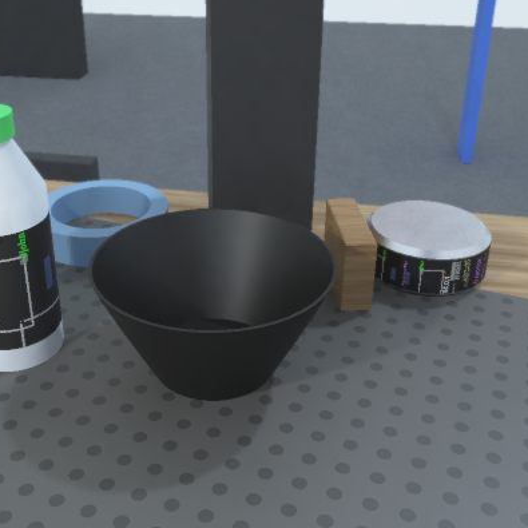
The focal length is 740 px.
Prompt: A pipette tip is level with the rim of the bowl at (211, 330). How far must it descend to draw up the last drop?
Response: 0.062m.

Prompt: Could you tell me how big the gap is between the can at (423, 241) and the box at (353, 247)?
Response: 0.006m.

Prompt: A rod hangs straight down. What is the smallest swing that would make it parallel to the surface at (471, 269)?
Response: 0°.

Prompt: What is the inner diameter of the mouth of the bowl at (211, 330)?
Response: 0.130m.

